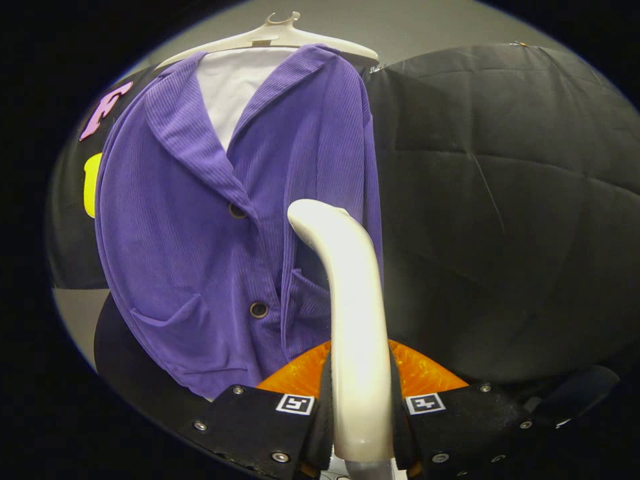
Prompt: Of pixel (528, 311) and pixel (237, 277), which one is farther from the camera?
Response: pixel (528, 311)

Prompt: Estimate depth: the garment steamer seen at (349, 313). Give it in cm.
Response: 10.7

Prompt: What's the distance to the purple jacket seen at (195, 220) from the camera position? Give it in cm.
Response: 18.8

Prompt: What distance separates pixel (543, 249) from the camera? Give it in cm.
Response: 27.4

